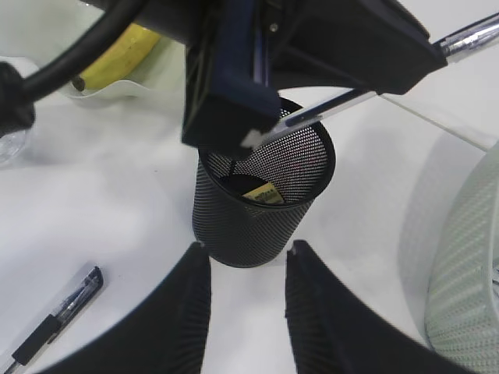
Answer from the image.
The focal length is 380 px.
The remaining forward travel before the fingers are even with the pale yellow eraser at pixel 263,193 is one hundred seventy-three millimetres.
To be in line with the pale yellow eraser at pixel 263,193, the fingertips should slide sixteen millimetres right.
